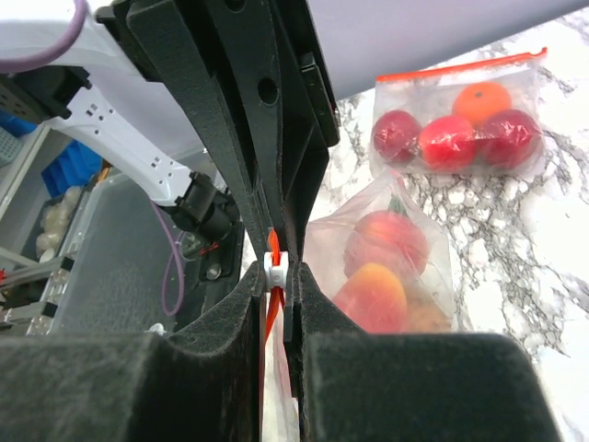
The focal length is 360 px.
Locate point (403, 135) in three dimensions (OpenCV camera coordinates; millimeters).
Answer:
(151, -122, 510)

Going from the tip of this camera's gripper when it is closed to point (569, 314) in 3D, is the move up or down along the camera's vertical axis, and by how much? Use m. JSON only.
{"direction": "down", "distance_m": 0.079}

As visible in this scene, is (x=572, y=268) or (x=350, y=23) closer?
(x=572, y=268)

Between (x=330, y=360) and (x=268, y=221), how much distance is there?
12.2 cm

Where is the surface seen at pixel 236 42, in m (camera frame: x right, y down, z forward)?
(-0.022, -0.066, 0.132)

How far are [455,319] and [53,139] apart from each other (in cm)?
258.5

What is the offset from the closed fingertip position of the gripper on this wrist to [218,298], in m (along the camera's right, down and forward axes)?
(-0.124, 0.110, 0.462)

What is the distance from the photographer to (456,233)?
48.0cm

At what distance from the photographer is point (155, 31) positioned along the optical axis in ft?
0.431

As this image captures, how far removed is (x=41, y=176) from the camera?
2.394 m

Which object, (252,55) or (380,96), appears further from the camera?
(380,96)

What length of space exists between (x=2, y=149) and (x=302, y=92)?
99.03 inches

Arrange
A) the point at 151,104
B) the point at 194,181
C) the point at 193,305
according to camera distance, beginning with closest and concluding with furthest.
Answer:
1. the point at 194,181
2. the point at 193,305
3. the point at 151,104

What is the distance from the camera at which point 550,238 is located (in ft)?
1.393

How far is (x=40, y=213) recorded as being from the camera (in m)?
2.369

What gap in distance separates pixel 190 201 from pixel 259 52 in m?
0.467

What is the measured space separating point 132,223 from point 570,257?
0.830 m

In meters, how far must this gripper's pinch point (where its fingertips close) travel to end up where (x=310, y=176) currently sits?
0.060

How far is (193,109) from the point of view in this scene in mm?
146

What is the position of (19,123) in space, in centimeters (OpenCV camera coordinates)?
(-161.6, -57.8, 209.3)

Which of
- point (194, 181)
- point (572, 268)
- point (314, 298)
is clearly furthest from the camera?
point (194, 181)

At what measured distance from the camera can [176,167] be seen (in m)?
0.551

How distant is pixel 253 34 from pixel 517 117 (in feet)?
1.416

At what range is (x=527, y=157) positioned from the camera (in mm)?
444

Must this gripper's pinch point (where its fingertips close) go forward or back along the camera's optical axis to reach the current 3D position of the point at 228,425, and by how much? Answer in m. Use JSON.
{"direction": "back", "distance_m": 0.090}

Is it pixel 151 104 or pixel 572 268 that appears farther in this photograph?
pixel 151 104

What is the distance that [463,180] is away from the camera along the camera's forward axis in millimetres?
515
